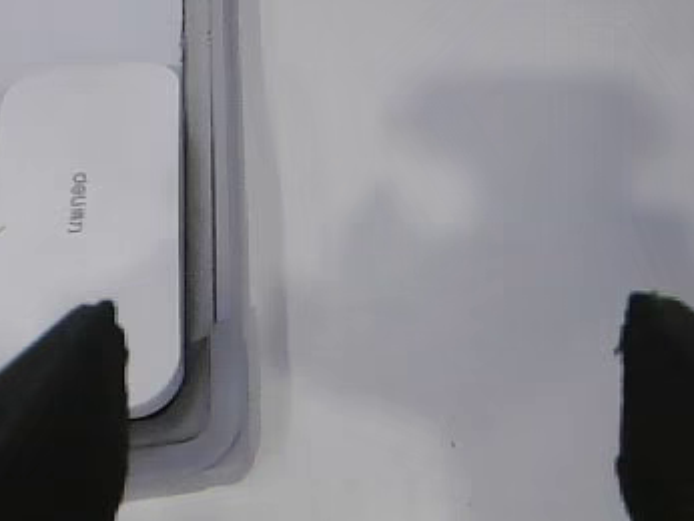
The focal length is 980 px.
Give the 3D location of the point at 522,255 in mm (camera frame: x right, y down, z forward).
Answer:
(62, -2, 349)

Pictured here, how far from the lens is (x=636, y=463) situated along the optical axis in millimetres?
117

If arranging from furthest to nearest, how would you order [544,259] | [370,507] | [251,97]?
[251,97], [544,259], [370,507]

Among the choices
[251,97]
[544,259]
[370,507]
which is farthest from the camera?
[251,97]

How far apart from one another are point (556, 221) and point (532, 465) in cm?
9.1

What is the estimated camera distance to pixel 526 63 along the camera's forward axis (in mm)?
394

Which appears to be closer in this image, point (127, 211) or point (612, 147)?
point (127, 211)

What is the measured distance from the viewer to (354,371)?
0.328 m

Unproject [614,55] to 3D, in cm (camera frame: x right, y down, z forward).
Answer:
(11.0, -8.4, 39.5)

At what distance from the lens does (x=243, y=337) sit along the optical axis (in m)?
0.328

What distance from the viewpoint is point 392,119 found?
0.381 metres

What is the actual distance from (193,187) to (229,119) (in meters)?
0.036

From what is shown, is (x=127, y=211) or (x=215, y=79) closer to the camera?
(x=127, y=211)

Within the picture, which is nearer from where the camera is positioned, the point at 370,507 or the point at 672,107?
the point at 370,507

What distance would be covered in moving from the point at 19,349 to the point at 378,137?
154 mm

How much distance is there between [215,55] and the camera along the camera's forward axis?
0.387m

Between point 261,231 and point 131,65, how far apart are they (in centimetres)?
7.7

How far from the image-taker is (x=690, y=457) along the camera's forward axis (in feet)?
0.329

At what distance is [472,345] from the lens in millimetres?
332

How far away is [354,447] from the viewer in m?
0.315

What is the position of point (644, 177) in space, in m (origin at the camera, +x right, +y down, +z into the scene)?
(0.111, -0.031, 0.364)
